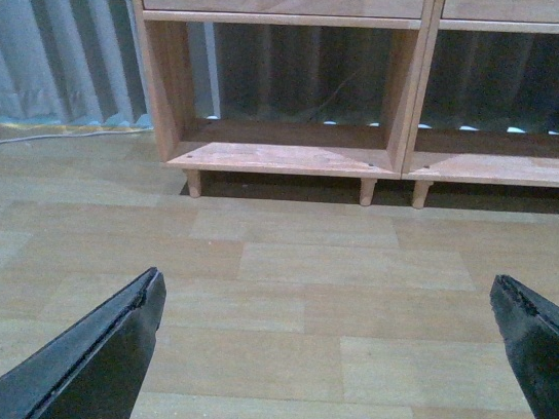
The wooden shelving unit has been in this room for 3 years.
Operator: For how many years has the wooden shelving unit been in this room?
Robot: 3 years
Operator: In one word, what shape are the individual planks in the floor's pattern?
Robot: Rectangular
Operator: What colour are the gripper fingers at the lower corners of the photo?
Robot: The gripper fingers are black.
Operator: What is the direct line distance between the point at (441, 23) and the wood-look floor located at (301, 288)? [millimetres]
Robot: It comes to 588 millimeters.
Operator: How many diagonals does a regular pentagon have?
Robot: A regular pentagon has five diagonals.
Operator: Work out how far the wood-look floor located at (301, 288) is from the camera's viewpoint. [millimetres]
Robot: Around 822 millimeters.
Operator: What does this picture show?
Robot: It shows the lower part of wooden shelving on short legs, standing on a floor with a wood-plank pattern, with a pleated curtain behind and two gripper fingers at the lower corners.
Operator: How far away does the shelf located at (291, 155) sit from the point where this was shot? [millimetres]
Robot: The depth is 1073 millimeters.
